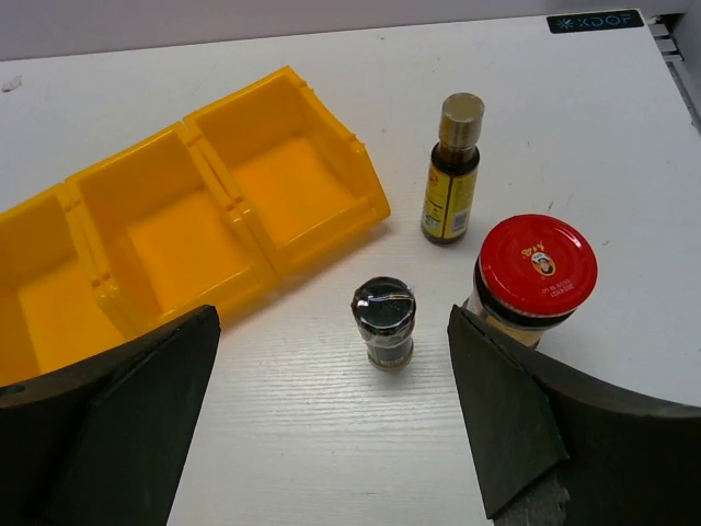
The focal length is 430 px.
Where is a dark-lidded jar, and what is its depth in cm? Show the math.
Location: (383, 319)
Endpoints: (356, 322), (414, 322)
Size in pixels = 414 − 356 = 58 px
Physical size ≈ 3.7 cm
Distance = focal length × physical size / size in pixels = 430 × 3.7 / 58 = 27.4 cm
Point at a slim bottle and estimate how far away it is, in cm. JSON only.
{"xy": [452, 175], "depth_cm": 32.4}
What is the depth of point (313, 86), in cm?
52.3
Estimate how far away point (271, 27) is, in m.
0.561
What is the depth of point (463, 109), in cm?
28.4
